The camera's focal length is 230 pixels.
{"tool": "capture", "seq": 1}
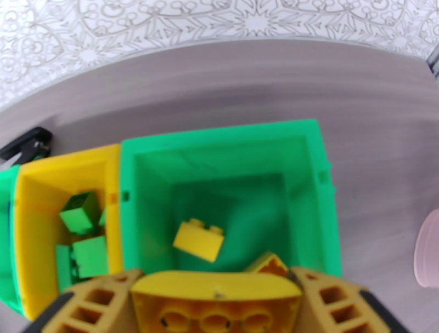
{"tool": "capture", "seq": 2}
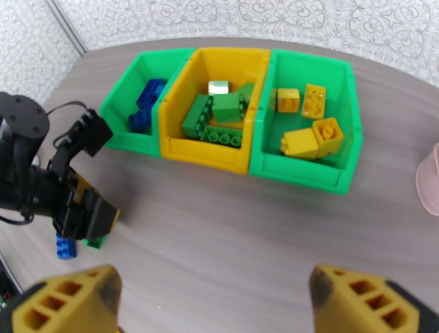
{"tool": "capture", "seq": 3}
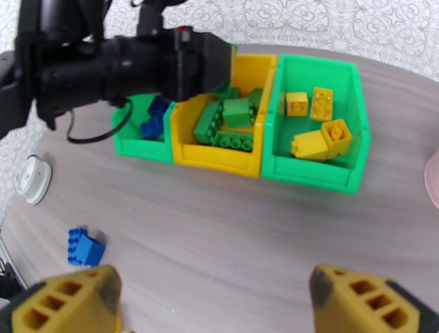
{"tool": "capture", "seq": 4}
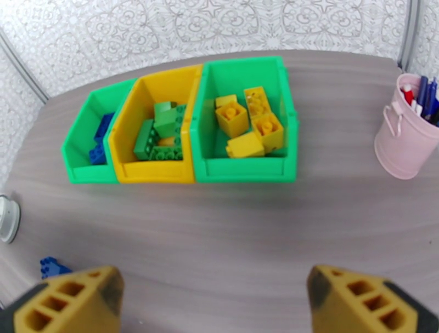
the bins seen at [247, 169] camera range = 262 millimetres.
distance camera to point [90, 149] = 383 millimetres.
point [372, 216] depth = 229 millimetres.
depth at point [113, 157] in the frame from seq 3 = 400 millimetres.
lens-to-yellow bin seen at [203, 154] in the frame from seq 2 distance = 280 millimetres.
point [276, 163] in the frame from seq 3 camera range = 255 millimetres.
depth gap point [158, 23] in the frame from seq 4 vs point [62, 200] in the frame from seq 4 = 76 millimetres.
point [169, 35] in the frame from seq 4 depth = 470 millimetres.
